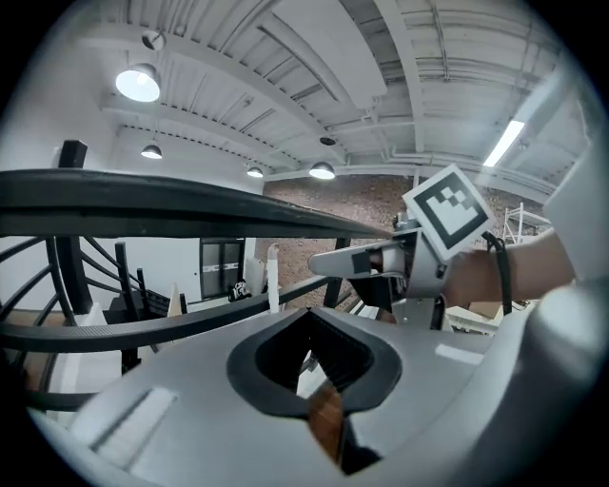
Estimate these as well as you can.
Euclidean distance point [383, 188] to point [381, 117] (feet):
5
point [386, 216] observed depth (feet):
10
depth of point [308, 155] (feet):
14
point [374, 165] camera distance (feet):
10
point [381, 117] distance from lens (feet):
6
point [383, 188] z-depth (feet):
10
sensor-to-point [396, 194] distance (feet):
10
